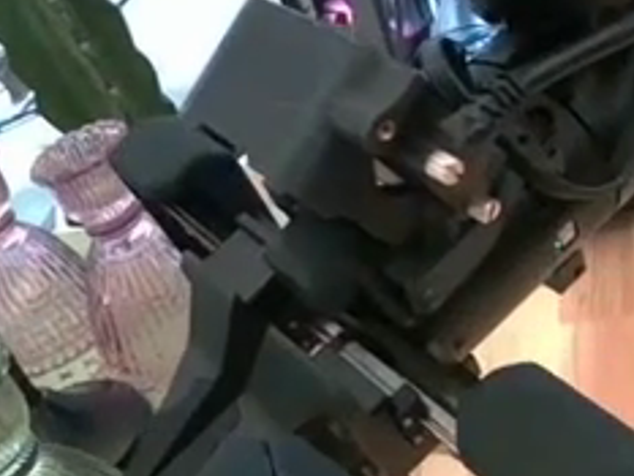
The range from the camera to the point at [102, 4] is 0.48 meters.
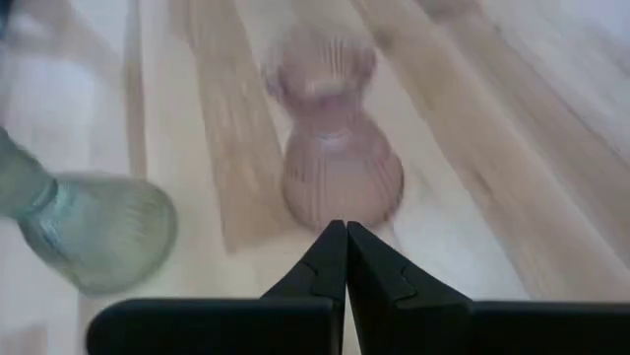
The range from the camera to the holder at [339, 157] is 0.16 meters.
